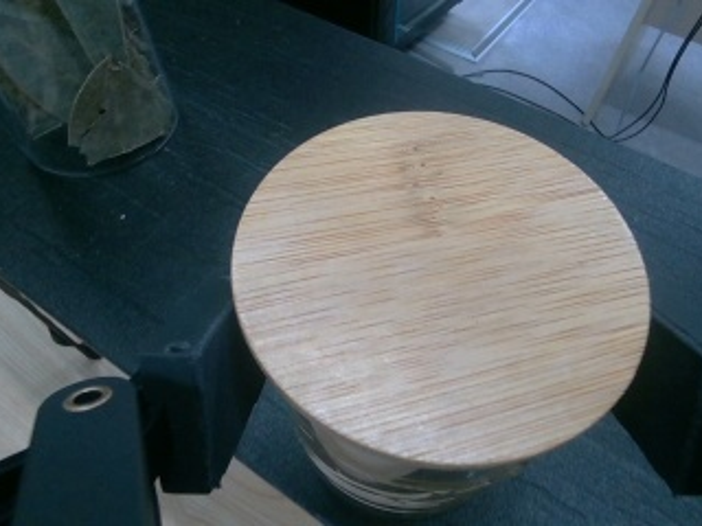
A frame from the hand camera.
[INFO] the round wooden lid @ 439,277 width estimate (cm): 6.5
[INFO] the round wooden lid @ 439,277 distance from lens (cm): 7.5
